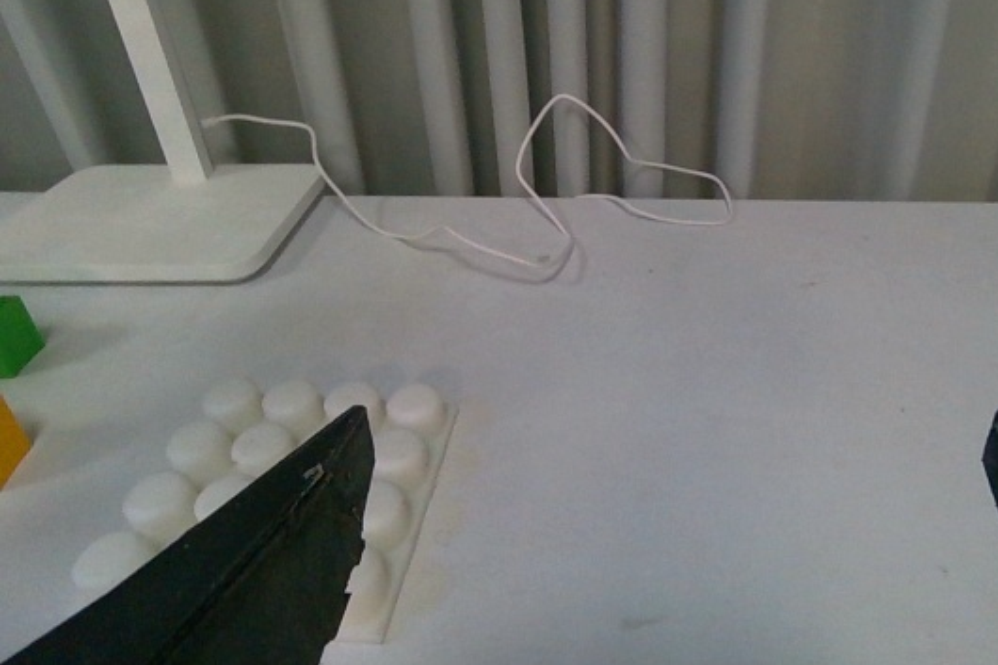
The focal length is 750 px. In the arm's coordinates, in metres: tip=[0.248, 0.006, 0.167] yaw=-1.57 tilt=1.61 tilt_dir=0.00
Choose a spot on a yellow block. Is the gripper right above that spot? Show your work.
Yellow block: at (14, 445)
Where the gripper would land: below the image
Offset right in the image: about -0.298 m
Offset up in the image: about 0.197 m
Image right, in the arm's axes = (cos(yaw), sin(yaw)) = (cos(-1.57), sin(-1.57)) = (0.001, -1.000)
Image up, in the arm's axes = (-sin(yaw), cos(yaw)) = (1.000, 0.001)
Move = offset right * image right + offset up * image up = -0.298 * (0.001, -1.000) + 0.197 * (1.000, 0.001) = (0.197, 0.298) m
Goal = tip + move = (0.248, 0.006) + (0.197, 0.298) = (0.445, 0.304) m
Distance to move = sqrt(0.197^2 + 0.298^2) = 0.357 m
Lined up (within 0.02 m)? 0.357 >= 0.02, so no
